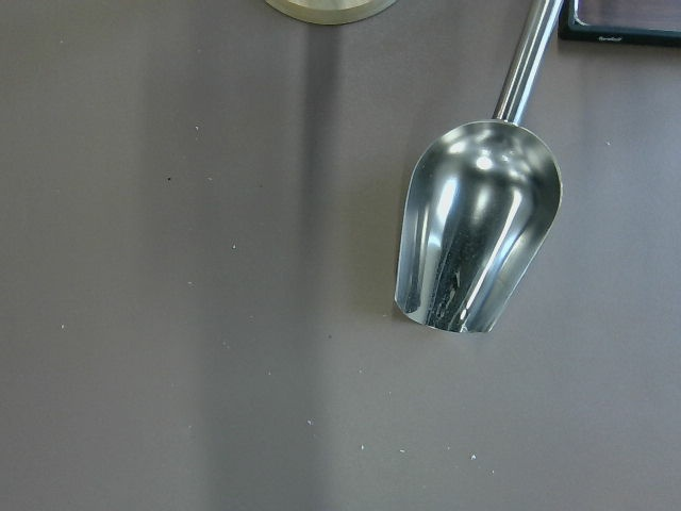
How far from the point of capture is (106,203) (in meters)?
0.369

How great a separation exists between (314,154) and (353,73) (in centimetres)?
6.6

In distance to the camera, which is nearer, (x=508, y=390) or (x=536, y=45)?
(x=536, y=45)

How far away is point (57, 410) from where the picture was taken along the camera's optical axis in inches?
14.55

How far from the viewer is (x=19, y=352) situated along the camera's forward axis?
0.371m

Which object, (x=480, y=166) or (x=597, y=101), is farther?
(x=597, y=101)

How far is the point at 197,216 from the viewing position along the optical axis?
14.43 inches

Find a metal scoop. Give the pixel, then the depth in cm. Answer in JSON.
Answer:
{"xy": [479, 240], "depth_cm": 33.3}

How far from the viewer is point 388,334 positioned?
0.360 m

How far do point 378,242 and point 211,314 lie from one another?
0.443 feet

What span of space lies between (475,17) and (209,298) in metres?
0.284

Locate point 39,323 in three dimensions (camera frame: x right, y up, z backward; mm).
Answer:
(-228, -52, -371)

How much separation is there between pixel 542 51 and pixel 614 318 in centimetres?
19.2

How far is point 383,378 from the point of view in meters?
0.359

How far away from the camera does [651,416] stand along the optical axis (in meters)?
0.351

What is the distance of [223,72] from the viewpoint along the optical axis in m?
0.366

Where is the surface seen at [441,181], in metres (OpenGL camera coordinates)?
(0.066, 0.048, -0.327)
